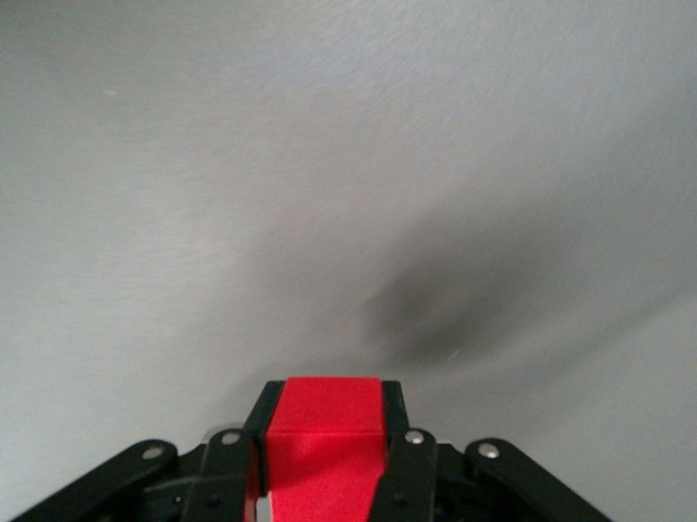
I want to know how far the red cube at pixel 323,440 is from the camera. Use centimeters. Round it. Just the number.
12
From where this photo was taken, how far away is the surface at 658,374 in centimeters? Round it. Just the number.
19
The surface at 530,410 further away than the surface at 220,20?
Yes
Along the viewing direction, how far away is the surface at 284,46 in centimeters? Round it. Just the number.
16
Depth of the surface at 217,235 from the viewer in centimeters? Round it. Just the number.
19
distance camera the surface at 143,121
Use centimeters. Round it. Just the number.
18
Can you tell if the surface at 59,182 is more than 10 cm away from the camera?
Yes
